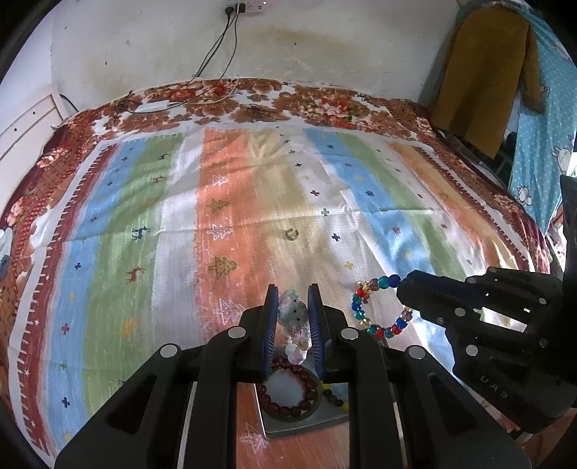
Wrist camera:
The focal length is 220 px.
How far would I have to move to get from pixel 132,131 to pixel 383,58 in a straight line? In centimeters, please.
It's about 118.6 cm.
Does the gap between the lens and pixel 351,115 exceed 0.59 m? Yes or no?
yes
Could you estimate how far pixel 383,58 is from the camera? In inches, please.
31.2 in from the camera.
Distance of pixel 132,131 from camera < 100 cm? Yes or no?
yes
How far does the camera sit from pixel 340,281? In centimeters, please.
Estimated at 32.0 cm.
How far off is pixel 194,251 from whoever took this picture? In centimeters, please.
Close to 30.9 cm.
